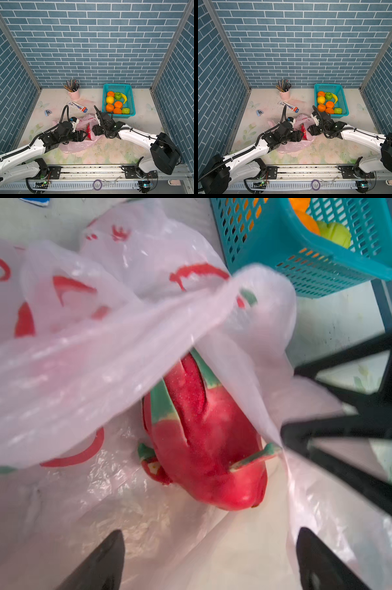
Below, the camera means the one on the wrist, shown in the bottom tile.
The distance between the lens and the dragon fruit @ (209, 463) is 5.2 inches.
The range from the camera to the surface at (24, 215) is 7.5 inches.
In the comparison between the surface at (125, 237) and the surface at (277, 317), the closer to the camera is the surface at (125, 237).
